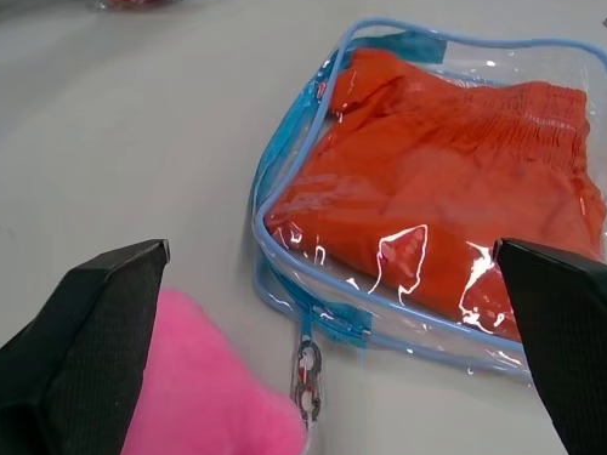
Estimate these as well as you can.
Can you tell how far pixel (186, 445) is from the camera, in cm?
Along the camera's viewing axis, pixel (186, 445) is 15.7 cm out.

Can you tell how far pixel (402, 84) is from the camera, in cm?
Along the camera's viewing axis, pixel (402, 84) is 32.5 cm out.

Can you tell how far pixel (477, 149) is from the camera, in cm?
Along the camera's viewing axis, pixel (477, 149) is 28.4 cm out.

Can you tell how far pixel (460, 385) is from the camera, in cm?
Along the camera's viewing axis, pixel (460, 385) is 21.7 cm out.

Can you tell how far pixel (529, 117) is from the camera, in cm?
Along the camera's viewing axis, pixel (529, 117) is 30.0 cm out.

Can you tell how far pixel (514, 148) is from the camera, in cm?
Along the camera's viewing axis, pixel (514, 148) is 28.3 cm out.

